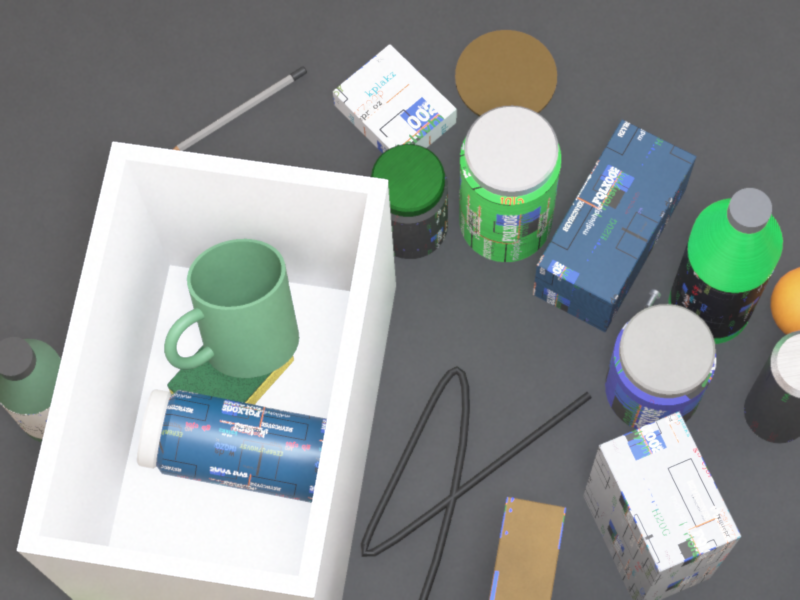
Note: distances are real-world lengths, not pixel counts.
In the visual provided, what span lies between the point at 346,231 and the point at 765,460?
38.3 centimetres

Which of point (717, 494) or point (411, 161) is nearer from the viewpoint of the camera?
point (717, 494)

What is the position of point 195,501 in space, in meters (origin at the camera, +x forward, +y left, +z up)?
(1.409, 0.162, -0.160)

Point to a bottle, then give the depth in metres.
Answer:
(28,382), 1.319 metres

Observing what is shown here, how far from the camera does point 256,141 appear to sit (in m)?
1.515

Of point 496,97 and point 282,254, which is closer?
point 282,254

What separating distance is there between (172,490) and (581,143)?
449mm

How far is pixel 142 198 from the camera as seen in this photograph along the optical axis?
1.340 m

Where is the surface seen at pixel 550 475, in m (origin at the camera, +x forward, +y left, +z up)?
(1.412, -0.120, -0.139)

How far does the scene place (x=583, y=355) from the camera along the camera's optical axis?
144.4cm

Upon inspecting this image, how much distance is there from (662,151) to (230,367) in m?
0.385

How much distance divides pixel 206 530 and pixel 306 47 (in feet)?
1.416

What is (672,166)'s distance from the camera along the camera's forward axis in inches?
55.92

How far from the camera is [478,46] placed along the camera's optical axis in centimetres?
153.6

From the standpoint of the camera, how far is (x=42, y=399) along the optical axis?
1335 millimetres

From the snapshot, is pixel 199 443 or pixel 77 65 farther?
pixel 77 65

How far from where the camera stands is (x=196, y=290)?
1.367 meters

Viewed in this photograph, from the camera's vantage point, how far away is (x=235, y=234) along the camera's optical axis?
1382mm
